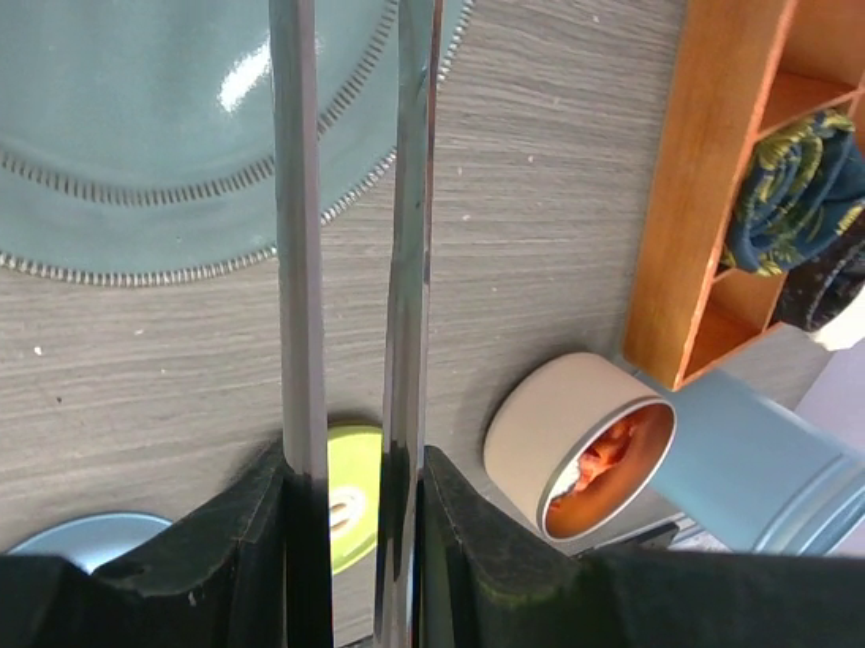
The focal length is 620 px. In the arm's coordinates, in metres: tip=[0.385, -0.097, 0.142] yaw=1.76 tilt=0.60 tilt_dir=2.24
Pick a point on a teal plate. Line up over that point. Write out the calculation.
Teal plate: at (76, 141)
Spot straight below the gripper: (203, 282)
Gap right in the picture: about -0.029 m
Gap up in the picture: about 0.050 m
Picture right, in the arm's axes = (cos(yaw), sin(yaw)) = (cos(1.76), sin(1.76)) = (-0.188, 0.982)
Picture up, in the arm's axes = (-sin(yaw), cos(yaw)) = (-0.982, -0.188)
Move = gap right * picture right + gap up * picture up = -0.029 * (-0.188, 0.982) + 0.050 * (-0.982, -0.188) = (-0.044, -0.038) m
Goal = tip + move = (0.385, -0.097) + (-0.044, -0.038) = (0.341, -0.135) m
Distance to move = sqrt((-0.044)^2 + (-0.038)^2) = 0.058 m
Lined up already (within 0.02 m)? 0.058 >= 0.02, so no
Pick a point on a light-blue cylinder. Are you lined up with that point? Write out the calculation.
Light-blue cylinder: at (761, 478)
Spot straight below the gripper: (203, 282)
Gap right in the picture: about 0.324 m
Gap up in the picture: about -0.181 m
Picture right, in the arm's axes = (cos(yaw), sin(yaw)) = (cos(1.76), sin(1.76)) = (-0.188, 0.982)
Picture up, in the arm's axes = (-sin(yaw), cos(yaw)) = (-0.982, -0.188)
Move = gap right * picture right + gap up * picture up = 0.324 * (-0.188, 0.982) + (-0.181) * (-0.982, -0.188) = (0.117, 0.352) m
Goal = tip + move = (0.385, -0.097) + (0.117, 0.352) = (0.502, 0.255) m
Distance to move = sqrt(0.117^2 + 0.352^2) = 0.371 m
Lined up (within 0.02 m)? 0.371 >= 0.02, so no
